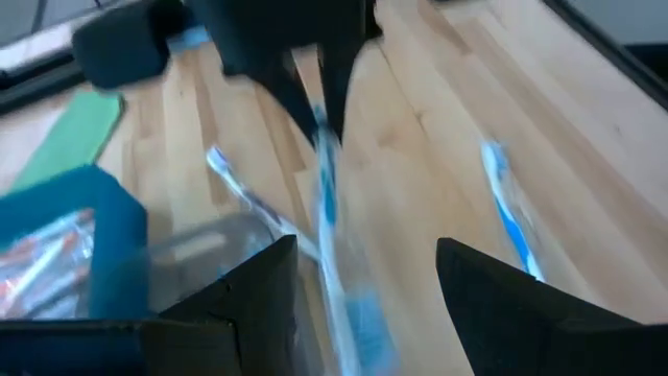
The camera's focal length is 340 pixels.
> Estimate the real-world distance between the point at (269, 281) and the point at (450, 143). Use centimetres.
approx 27.2 centimetres
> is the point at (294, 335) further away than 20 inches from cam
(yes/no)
no
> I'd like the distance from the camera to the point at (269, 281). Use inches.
Around 3.0 inches.
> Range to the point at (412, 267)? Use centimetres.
Maybe 26.8 centimetres.
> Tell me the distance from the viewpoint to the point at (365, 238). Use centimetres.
Close to 28.7 centimetres.
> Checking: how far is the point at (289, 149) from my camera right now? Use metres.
0.346 metres.
